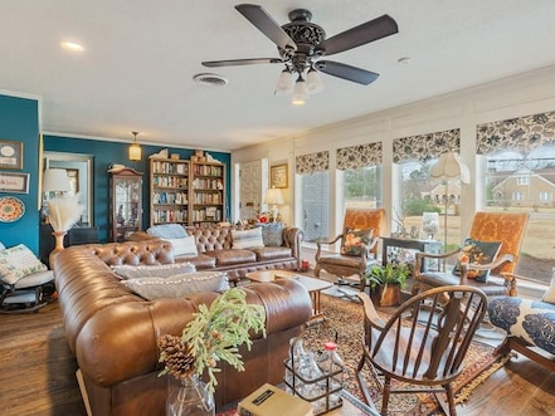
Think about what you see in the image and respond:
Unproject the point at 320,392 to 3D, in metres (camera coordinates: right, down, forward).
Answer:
(0.16, 0.69, 1.25)

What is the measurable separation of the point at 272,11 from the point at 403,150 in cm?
289

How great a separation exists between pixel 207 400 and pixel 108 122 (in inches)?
214

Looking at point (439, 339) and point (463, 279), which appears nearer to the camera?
point (439, 339)

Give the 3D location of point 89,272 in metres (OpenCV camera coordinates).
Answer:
(-0.99, 0.34, 1.84)

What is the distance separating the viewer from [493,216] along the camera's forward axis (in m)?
3.40

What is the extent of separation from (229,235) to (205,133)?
2086 mm

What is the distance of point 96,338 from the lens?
3.70ft

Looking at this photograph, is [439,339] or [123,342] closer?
[123,342]

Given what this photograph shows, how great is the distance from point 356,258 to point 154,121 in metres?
3.73

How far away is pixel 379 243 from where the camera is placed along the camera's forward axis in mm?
4634

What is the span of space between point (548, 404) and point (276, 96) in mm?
3719

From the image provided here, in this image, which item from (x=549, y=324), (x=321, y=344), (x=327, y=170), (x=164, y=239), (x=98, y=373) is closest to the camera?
(x=98, y=373)

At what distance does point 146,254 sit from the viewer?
148 inches

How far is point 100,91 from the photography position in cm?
396

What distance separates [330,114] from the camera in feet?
16.3

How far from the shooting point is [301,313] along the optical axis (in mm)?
1608

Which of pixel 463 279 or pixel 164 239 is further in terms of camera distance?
pixel 164 239

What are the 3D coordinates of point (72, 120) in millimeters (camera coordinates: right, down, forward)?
(-3155, -1369, 5379)

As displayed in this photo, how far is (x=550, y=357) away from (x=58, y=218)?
203 inches

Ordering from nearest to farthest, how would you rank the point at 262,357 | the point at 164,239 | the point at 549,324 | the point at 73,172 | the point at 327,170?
1. the point at 262,357
2. the point at 549,324
3. the point at 164,239
4. the point at 327,170
5. the point at 73,172

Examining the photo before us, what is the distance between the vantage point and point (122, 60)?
10.2ft

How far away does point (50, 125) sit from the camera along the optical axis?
5.77 metres
